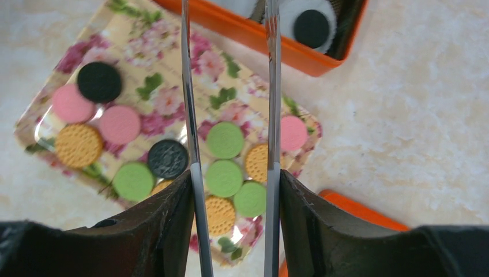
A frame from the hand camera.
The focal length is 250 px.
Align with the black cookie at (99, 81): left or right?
left
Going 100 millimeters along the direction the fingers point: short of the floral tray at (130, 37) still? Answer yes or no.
yes
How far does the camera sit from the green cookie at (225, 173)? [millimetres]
296
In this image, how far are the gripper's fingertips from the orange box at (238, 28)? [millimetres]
187
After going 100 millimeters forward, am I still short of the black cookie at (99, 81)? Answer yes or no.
yes
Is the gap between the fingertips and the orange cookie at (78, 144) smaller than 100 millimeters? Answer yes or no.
no
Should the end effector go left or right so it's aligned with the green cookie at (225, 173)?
left
